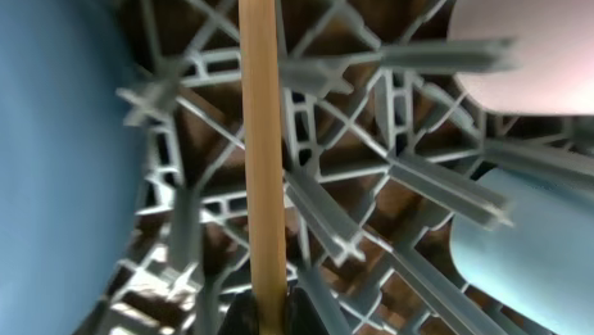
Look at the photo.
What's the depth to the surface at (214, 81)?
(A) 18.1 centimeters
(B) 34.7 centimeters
(A)
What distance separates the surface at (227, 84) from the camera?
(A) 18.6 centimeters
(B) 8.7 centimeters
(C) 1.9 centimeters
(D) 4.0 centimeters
(A)
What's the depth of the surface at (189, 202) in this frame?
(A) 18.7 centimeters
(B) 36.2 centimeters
(A)
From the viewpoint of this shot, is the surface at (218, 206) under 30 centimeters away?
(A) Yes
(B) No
(A)
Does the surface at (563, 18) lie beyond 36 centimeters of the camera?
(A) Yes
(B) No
(B)
